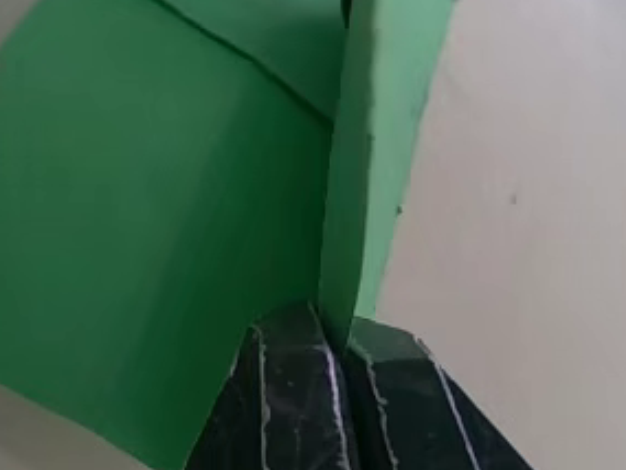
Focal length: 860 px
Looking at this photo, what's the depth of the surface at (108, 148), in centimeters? About 12.7 centimeters from the camera.
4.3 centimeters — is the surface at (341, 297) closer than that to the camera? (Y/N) N
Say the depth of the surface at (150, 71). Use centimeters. The camera is 13.7 centimeters from the surface at (150, 71).
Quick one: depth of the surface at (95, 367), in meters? Roughly 0.116 meters.
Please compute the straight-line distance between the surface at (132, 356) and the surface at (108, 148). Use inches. Straight line: 1.2 inches.
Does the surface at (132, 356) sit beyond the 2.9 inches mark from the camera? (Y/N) Y
